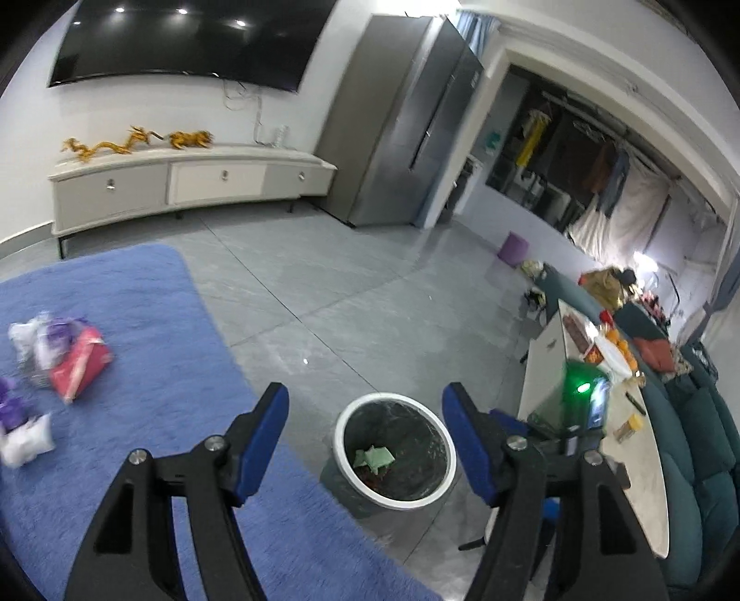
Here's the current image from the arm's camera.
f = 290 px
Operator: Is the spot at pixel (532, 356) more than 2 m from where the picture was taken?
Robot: No.
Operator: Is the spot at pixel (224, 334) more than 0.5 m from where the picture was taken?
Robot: Yes.
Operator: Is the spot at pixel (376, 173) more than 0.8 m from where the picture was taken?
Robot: Yes.
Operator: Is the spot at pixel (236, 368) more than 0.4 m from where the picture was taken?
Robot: No.
